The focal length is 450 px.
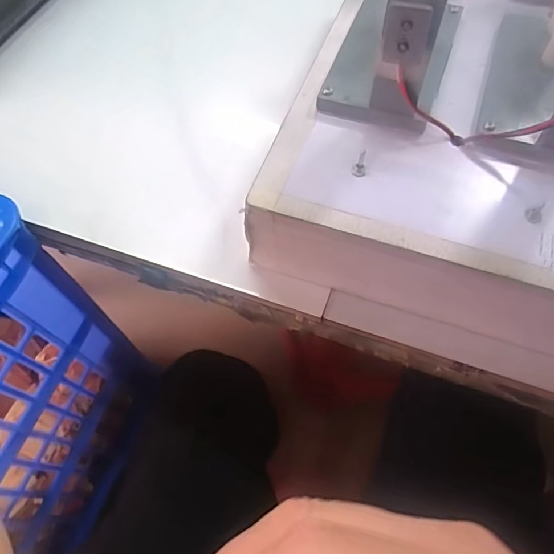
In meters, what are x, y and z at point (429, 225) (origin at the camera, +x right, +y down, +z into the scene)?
(0.084, -0.028, 0.247)

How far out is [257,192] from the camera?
0.261m

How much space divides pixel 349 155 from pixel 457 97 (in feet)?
0.289

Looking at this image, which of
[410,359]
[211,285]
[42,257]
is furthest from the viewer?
[42,257]

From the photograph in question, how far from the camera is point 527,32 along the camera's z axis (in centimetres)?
30.9

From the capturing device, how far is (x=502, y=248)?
23.8 centimetres

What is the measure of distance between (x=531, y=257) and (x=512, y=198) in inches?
1.48

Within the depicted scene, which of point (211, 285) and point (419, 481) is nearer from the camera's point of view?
point (211, 285)

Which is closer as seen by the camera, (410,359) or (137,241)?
(410,359)

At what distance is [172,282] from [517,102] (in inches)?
10.14

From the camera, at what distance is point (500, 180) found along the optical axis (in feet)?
0.849

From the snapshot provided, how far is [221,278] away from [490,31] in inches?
10.14

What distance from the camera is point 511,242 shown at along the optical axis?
24.0 centimetres

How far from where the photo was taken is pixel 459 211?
0.251 metres

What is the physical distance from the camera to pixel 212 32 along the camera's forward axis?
485mm

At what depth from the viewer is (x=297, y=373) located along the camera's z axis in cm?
90.9

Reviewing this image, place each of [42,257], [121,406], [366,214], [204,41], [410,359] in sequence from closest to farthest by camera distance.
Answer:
[366,214], [410,359], [42,257], [204,41], [121,406]

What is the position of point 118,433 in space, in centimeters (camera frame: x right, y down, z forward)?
(-20.8, 20.5, 59.0)

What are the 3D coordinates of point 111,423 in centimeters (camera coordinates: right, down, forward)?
(-21.8, 19.2, 59.3)

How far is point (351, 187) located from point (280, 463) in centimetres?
78.4

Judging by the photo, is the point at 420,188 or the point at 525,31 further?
the point at 525,31

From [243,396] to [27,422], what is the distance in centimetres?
28.7

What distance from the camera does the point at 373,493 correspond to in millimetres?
558
